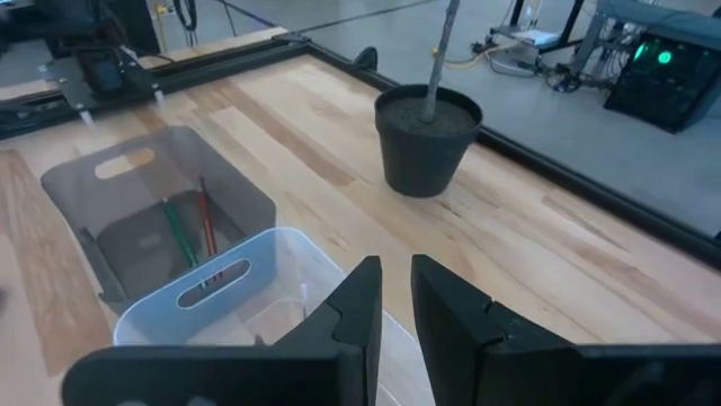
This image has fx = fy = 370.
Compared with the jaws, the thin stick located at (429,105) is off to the right.
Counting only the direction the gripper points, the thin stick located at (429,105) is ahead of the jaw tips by 32.0 cm.
